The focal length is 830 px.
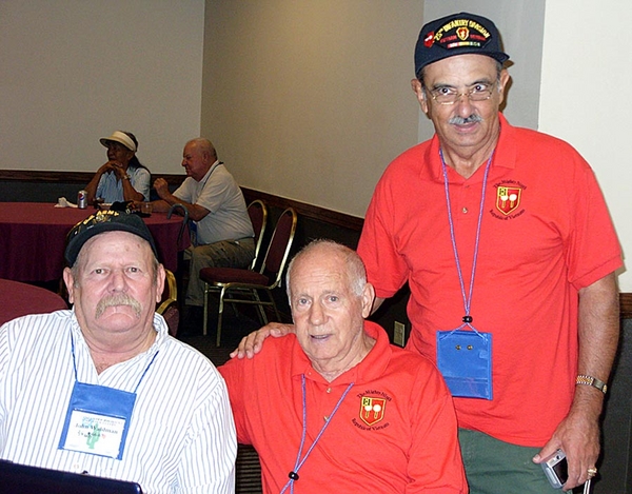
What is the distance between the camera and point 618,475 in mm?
3143

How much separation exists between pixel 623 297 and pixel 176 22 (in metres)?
7.08

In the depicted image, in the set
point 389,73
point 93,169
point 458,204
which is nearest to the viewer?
point 458,204

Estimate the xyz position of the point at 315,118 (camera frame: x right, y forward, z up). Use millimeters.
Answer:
(-4, 6137, 946)

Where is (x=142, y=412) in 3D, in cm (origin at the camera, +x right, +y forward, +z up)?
(-37, 176, -35)

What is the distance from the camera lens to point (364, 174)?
529 centimetres

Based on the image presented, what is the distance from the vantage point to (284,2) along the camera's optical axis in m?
6.78

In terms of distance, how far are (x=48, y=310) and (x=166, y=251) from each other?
9.16 feet

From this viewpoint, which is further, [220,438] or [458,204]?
[458,204]

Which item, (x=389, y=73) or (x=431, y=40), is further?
(x=389, y=73)

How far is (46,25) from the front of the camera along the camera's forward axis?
8.63m

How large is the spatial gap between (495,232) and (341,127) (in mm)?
3741

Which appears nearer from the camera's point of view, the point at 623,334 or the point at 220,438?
the point at 220,438

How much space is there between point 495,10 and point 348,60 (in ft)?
8.28

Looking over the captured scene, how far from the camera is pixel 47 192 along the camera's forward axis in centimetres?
876

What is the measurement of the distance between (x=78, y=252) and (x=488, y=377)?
3.32ft

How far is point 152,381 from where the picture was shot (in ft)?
5.89

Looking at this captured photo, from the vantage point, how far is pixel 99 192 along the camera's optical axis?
7316 millimetres

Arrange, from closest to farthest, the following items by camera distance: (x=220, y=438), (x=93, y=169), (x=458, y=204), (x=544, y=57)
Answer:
1. (x=220, y=438)
2. (x=458, y=204)
3. (x=544, y=57)
4. (x=93, y=169)

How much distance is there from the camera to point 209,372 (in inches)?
71.4

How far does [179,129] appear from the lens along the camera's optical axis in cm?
920

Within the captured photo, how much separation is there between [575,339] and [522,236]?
31cm

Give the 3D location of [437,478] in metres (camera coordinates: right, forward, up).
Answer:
(0.26, 1.80, -0.50)
